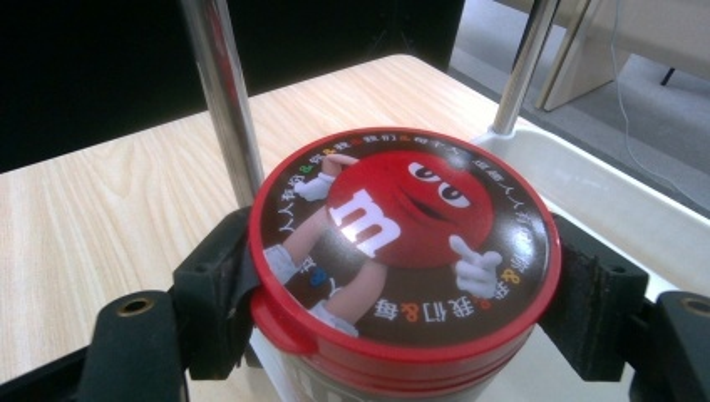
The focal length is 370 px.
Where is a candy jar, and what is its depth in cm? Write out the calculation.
Location: (402, 243)
Edge pixels: (255, 263), (560, 263)
Size in the image = 560 - 255 = 305 px
True size ≈ 6.2 cm
Distance from the camera = focal length * true size / size in the image = 370 * 6.2 / 305 = 7.5 cm
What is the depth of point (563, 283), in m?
0.08
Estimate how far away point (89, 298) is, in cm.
22.6
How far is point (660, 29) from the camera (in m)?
1.09
